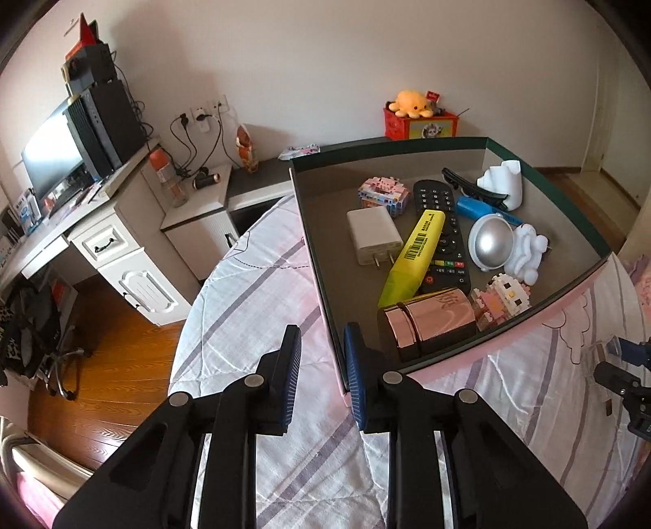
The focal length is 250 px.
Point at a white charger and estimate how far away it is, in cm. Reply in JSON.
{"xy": [372, 234], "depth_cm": 20.2}
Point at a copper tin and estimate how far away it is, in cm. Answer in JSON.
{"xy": [427, 326], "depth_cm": 12.2}
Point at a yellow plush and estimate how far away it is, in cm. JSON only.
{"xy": [411, 103], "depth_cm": 86.7}
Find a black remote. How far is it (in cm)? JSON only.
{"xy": [442, 228], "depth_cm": 19.5}
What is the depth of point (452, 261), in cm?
18.4
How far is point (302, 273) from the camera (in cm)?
21.8
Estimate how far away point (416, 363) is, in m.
0.105
